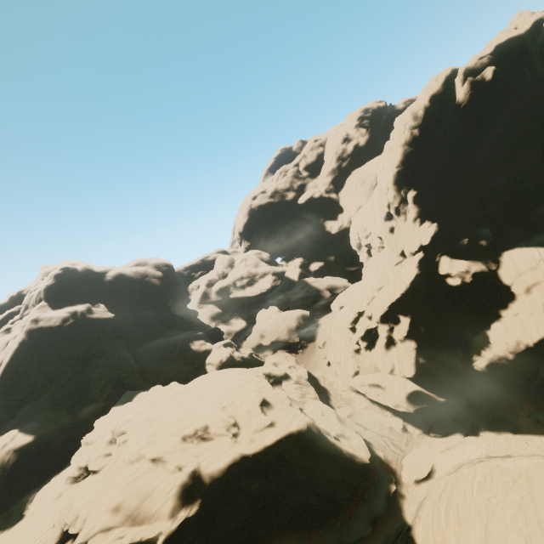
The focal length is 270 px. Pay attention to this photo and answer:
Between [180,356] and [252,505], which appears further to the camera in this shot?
[180,356]

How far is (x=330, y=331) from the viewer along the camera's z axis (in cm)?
5884

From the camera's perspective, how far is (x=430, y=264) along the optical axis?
39156 millimetres

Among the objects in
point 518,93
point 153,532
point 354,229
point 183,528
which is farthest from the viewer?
point 354,229

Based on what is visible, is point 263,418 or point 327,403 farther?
point 327,403

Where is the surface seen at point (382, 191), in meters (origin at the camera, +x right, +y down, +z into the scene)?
(18.84, -13.75, 46.56)

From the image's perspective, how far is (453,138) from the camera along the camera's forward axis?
35625mm

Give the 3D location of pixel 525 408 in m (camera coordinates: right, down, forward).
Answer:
(30.11, 16.19, 32.28)

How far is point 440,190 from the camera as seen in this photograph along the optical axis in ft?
128

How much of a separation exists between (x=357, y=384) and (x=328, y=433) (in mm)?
11781

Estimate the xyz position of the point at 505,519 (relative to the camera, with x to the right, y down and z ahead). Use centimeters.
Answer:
(1418, 1506, 1653)

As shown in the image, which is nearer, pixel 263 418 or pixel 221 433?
pixel 221 433

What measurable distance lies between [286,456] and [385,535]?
38.3 ft

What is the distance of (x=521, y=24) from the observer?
43031mm

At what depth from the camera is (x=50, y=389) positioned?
45.8 metres

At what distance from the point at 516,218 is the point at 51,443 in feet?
234

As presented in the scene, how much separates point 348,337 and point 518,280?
27.7 meters

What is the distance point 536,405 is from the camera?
3200cm

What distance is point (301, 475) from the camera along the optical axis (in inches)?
1118

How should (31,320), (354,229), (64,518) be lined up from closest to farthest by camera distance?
(64,518)
(31,320)
(354,229)

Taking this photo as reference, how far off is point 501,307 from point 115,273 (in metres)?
77.5

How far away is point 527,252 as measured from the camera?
32.1 metres

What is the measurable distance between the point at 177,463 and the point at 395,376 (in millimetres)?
30934
